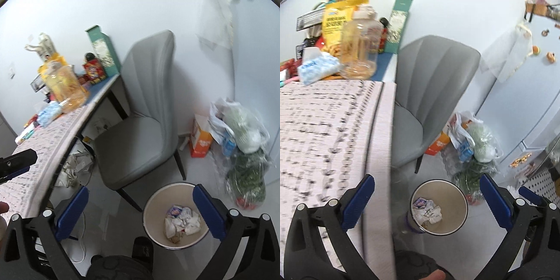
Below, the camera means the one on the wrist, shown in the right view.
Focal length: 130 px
proximity winner the plastic jar at pixel (361, 47) vs the point at (364, 242): the point at (364, 242)
closest between the point at (345, 134) and the round trash bin at pixel (456, 194): the point at (345, 134)
camera-to-point at (473, 127) distance: 0.863m
camera-to-point at (431, 127) distance: 0.582m
far object the point at (486, 138) vs the point at (383, 218): the point at (486, 138)
